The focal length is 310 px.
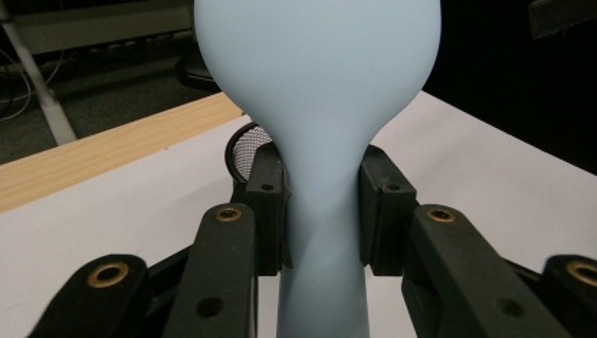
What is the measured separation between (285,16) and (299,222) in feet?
0.169

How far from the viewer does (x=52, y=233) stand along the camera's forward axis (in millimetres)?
268

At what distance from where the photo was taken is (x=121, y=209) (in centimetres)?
29.3

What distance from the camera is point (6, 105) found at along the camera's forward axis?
1.372 meters

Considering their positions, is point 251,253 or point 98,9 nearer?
point 251,253

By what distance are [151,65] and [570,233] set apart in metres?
1.945

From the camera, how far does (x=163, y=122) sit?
0.425 metres

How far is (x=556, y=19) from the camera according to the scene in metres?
0.207

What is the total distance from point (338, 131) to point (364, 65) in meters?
0.017

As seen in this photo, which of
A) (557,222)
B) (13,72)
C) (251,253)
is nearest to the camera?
(251,253)

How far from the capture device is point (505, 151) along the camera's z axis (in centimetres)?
42.6

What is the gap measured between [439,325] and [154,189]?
30.6cm

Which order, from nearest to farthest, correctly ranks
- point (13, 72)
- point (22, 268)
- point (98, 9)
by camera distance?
point (22, 268)
point (98, 9)
point (13, 72)

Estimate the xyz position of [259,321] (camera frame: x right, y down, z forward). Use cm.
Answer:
(-2.9, 11.4, 23.3)

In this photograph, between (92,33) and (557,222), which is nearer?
(557,222)

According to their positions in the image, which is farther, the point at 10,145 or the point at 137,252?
the point at 10,145

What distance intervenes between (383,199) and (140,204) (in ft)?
0.925

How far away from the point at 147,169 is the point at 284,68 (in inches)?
12.00

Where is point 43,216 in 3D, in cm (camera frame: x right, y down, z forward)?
(-23.0, 4.3, 27.9)

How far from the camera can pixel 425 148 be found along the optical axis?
1.341ft

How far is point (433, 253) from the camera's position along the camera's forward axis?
0.063 meters

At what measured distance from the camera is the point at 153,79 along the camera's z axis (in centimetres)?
166.8

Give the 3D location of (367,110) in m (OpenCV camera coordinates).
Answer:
(0.017, -0.015, 0.079)
